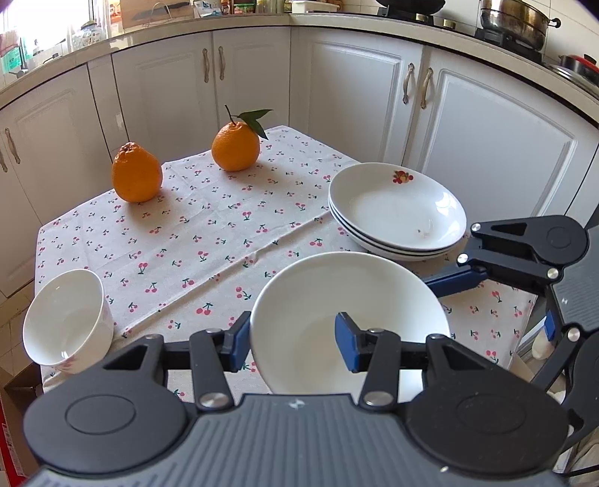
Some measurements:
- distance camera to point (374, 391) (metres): 0.062
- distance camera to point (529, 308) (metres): 0.264
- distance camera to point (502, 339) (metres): 0.238
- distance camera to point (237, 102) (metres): 1.048
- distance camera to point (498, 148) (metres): 0.616
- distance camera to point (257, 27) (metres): 0.853
